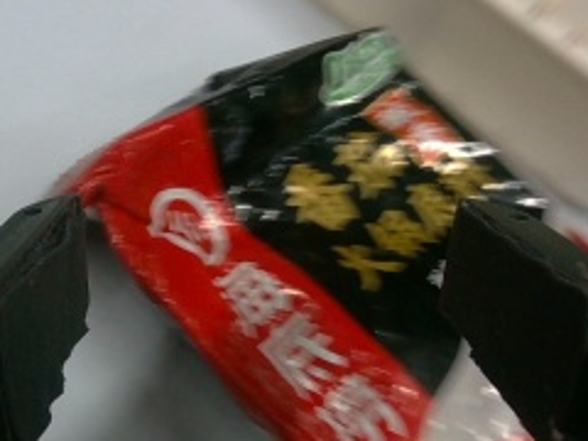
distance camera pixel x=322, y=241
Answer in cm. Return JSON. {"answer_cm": 16.3}
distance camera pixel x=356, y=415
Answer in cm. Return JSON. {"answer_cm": 12.9}
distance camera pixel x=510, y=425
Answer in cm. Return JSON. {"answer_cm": 14.0}
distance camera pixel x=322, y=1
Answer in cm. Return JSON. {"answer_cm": 25.0}
